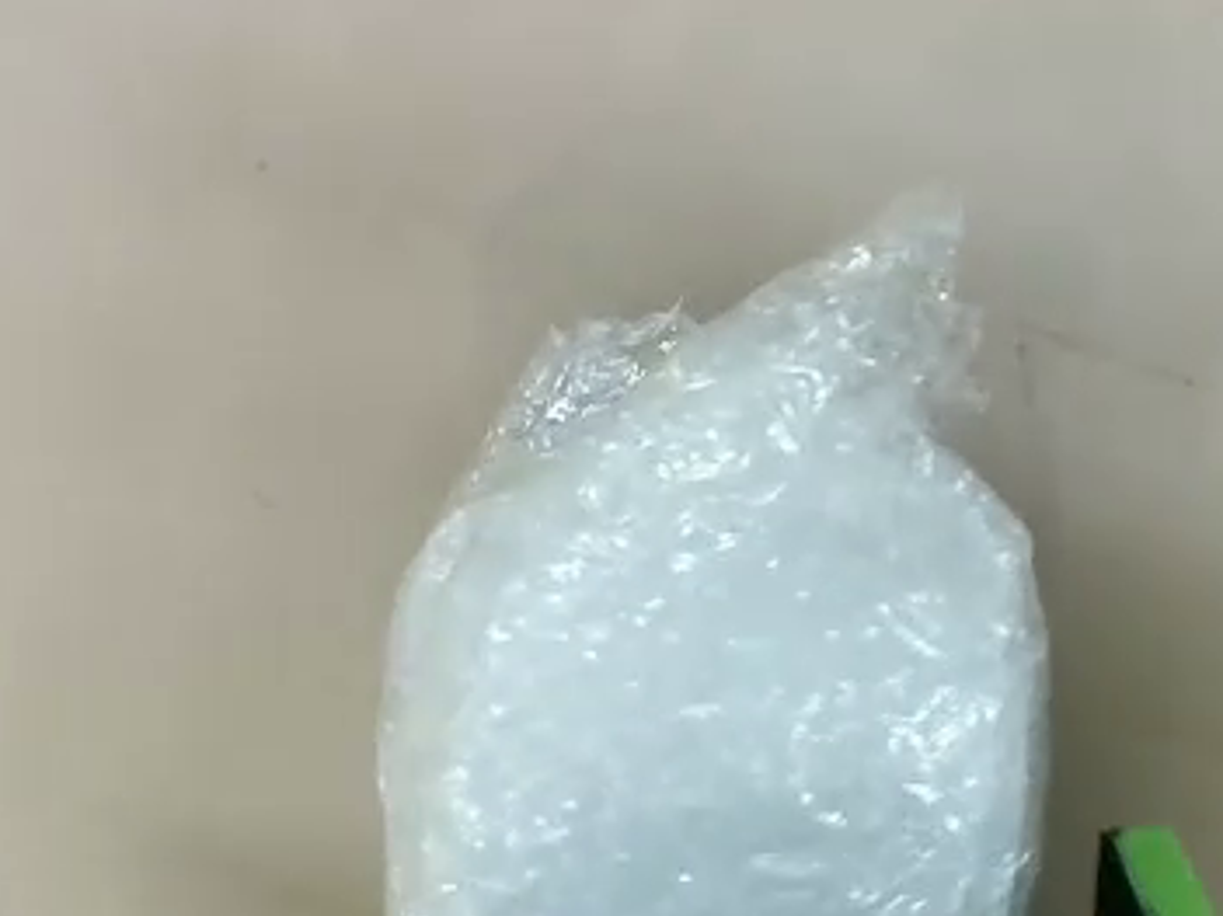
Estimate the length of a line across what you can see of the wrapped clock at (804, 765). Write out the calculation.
Physical span ≈ 6.3 cm
Edges: (384, 810), (1043, 741)
Span in the image = √((1043 - 384)² + (810 - 741)²) = 663 px
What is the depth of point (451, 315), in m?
0.167
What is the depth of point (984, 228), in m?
0.160
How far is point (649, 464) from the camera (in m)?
0.112
